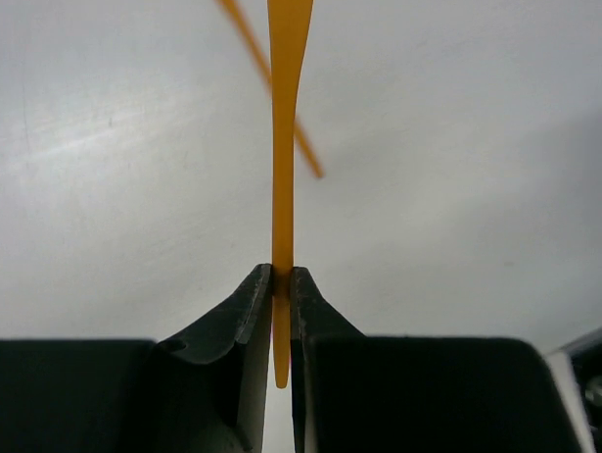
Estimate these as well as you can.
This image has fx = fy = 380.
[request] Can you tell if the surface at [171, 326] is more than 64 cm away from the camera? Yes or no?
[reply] no
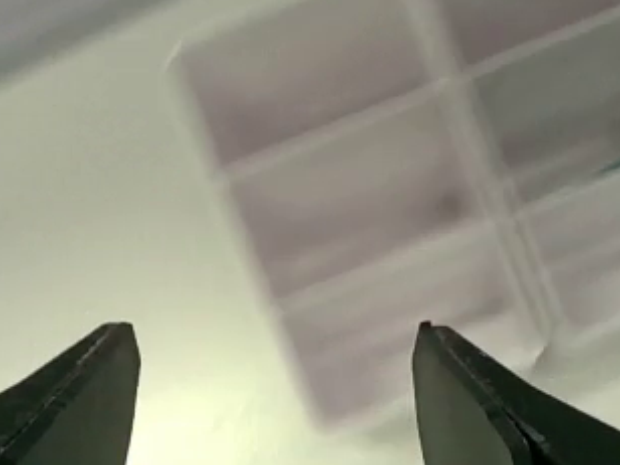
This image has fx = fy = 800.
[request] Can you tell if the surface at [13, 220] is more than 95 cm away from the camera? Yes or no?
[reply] no
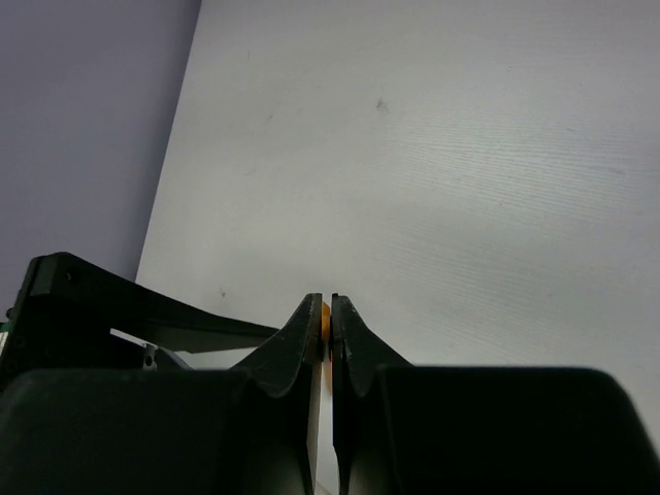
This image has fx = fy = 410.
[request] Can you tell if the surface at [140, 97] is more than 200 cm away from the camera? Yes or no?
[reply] no
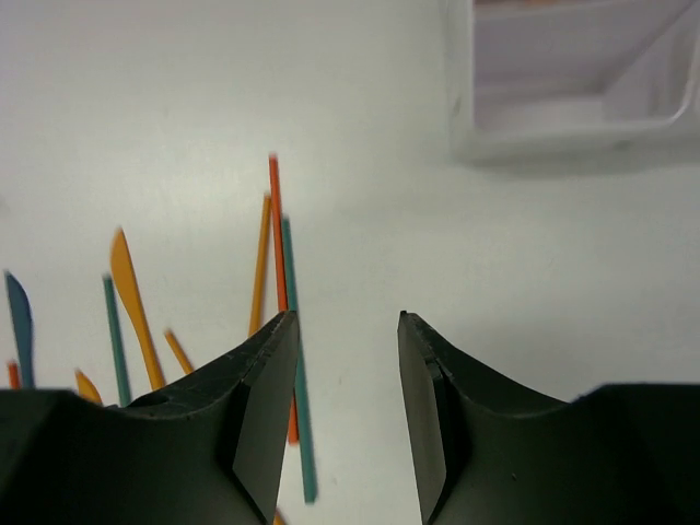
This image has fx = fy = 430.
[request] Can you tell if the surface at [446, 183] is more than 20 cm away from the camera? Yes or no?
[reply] yes
